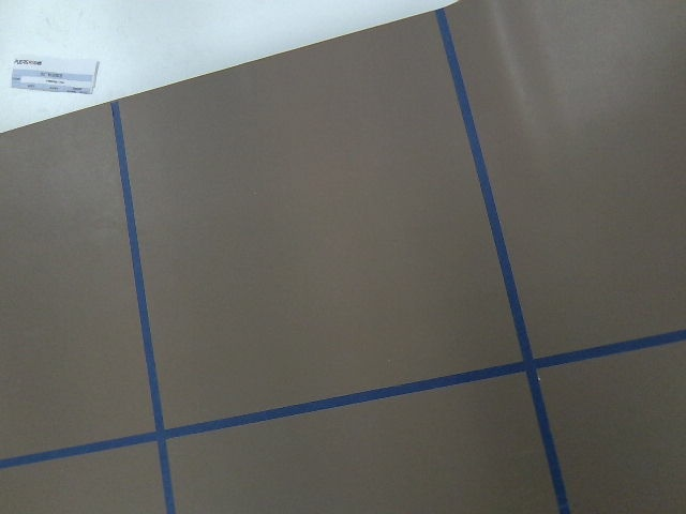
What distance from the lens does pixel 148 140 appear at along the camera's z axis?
0.599 meters

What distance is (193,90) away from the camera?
597mm

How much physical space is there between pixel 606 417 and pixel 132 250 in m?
0.543

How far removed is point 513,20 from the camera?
21.55 inches

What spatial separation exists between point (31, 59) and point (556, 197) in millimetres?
781

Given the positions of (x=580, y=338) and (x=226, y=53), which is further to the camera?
(x=226, y=53)

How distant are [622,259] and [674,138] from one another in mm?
137

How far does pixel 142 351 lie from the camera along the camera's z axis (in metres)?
0.570

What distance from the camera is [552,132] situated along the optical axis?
0.529 meters

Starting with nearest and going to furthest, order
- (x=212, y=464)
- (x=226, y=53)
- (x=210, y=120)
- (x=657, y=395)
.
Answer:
(x=657, y=395) → (x=212, y=464) → (x=210, y=120) → (x=226, y=53)

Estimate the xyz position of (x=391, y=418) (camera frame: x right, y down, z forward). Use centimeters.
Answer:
(5.1, 16.7, 52.1)

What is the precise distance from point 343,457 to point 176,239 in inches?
12.12

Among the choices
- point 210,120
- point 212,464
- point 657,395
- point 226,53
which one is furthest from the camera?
point 226,53

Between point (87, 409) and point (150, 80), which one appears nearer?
point (87, 409)

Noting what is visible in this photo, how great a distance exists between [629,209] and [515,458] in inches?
10.99

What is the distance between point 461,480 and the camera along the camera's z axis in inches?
19.84

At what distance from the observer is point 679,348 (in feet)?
1.598

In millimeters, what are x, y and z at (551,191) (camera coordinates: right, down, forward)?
(219, -71, 523)

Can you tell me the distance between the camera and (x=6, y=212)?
24.29 inches

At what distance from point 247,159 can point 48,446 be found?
1.327 ft

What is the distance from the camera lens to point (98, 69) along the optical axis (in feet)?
2.434

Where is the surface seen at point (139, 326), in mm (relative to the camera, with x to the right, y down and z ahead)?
(-234, 77, 574)
